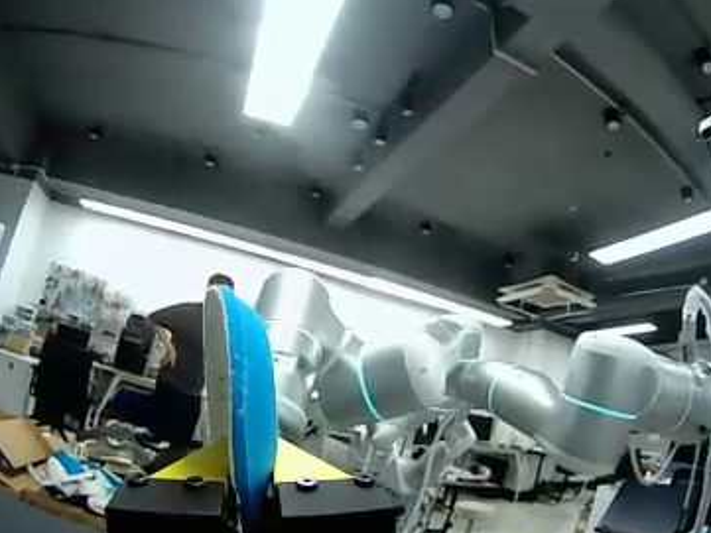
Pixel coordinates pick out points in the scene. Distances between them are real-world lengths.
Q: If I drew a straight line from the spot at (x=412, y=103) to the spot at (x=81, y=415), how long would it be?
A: 151.2 inches
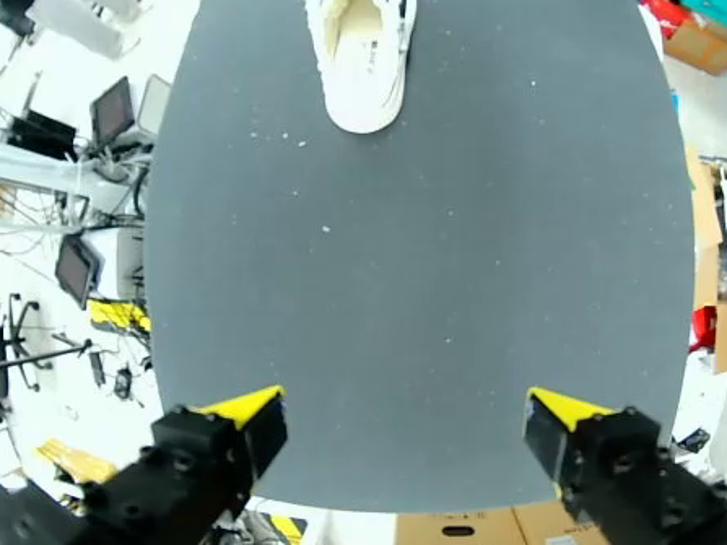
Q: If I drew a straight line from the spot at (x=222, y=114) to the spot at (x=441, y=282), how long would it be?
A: 12.5 inches
